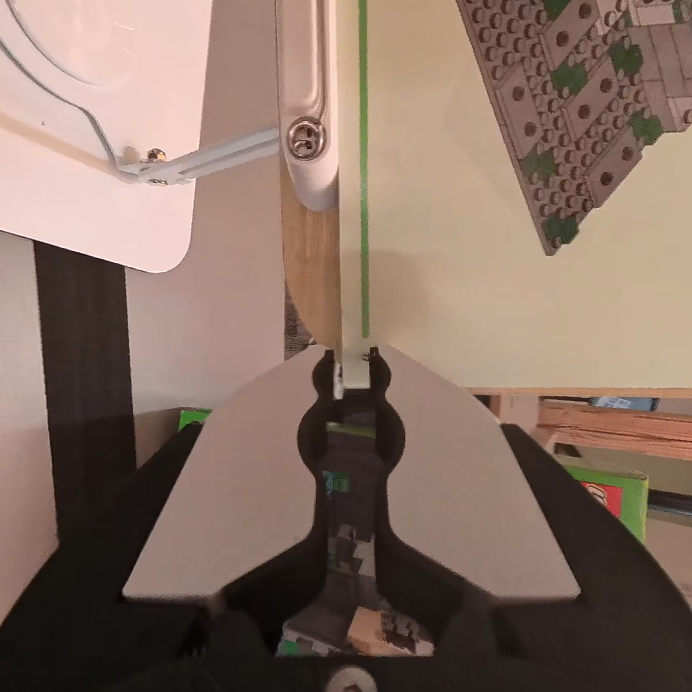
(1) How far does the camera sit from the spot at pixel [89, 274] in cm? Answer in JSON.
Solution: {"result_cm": 25.2}
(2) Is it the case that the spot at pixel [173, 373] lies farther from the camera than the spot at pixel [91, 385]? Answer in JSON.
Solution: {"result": true}
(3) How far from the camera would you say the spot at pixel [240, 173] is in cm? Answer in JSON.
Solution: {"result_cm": 34.6}
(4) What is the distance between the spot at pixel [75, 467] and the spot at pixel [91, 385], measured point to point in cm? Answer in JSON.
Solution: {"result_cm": 4.6}
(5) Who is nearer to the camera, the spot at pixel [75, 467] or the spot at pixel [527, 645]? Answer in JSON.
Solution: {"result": "spot at pixel [527, 645]"}
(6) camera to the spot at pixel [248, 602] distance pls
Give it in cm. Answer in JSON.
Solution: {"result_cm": 6.3}
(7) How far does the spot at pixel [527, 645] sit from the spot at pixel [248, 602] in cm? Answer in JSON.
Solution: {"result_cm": 3.9}
